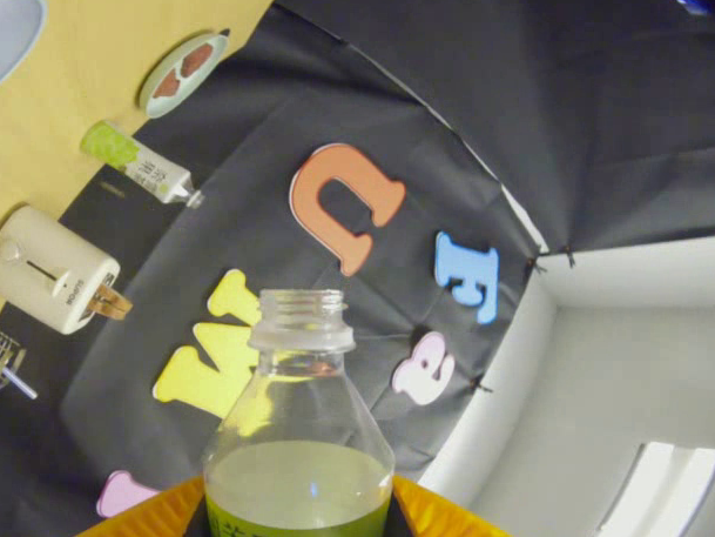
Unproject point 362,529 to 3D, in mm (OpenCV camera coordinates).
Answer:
(5, 88, 87)

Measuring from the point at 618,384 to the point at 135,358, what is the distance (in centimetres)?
179.8

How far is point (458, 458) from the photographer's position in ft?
4.327

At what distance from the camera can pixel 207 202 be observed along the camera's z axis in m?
0.747

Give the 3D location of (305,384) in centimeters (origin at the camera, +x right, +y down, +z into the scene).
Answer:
(-1.5, 3.8, 10.4)

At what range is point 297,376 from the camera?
105mm

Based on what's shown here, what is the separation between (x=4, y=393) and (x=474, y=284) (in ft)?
4.520

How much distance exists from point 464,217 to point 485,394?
78.8cm

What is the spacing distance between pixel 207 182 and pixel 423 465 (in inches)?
48.31

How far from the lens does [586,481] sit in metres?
1.124

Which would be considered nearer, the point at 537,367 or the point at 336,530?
the point at 336,530

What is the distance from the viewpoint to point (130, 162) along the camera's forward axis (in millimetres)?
457

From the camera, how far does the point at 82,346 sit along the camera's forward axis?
0.589 metres

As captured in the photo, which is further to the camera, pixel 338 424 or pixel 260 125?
pixel 260 125

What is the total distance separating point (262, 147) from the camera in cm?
81.5

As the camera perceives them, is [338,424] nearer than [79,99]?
Yes

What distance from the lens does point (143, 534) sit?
68mm
